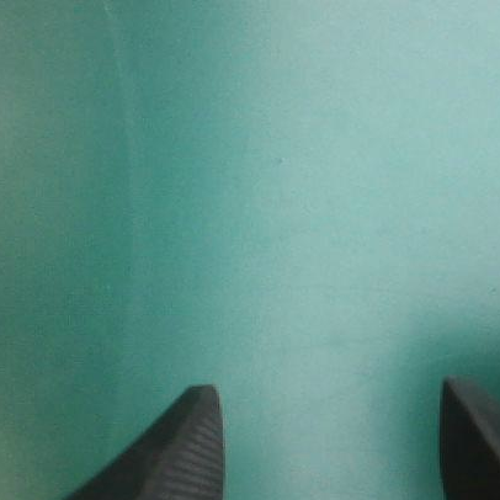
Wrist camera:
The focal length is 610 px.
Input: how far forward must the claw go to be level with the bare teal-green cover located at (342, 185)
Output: 244 millimetres
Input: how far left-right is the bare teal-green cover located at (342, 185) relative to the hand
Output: Right by 11 millimetres
